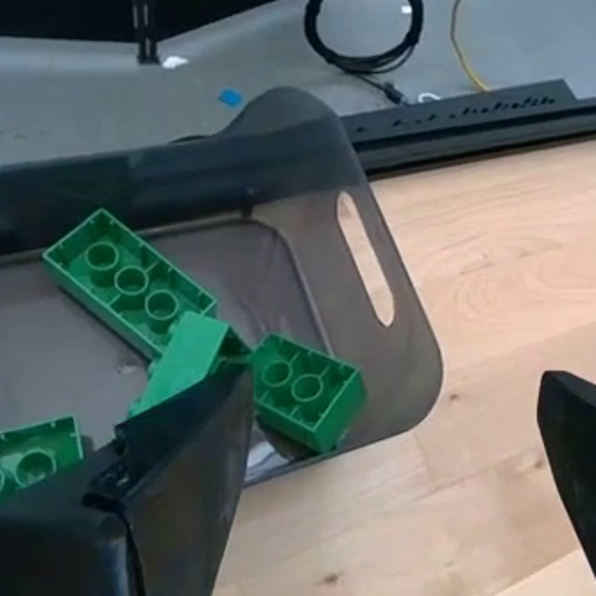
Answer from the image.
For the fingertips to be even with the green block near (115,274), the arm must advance 0.135 metres.
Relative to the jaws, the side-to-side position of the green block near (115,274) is 0.108 metres left.
